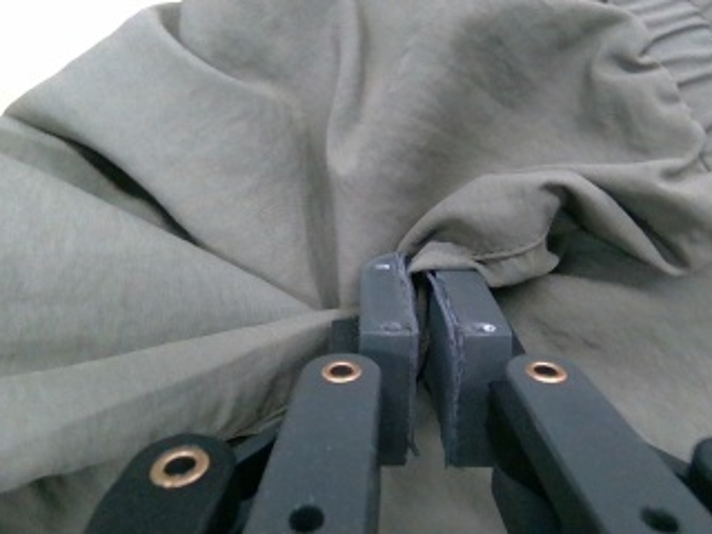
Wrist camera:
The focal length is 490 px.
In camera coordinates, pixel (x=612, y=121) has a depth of 13 centimetres.
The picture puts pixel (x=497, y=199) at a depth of 12 centimetres.
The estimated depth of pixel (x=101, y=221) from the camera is 15 centimetres.
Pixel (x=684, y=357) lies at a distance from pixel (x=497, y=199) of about 7 centimetres.
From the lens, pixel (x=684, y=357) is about 13 centimetres away.
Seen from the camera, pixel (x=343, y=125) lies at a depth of 14 centimetres.
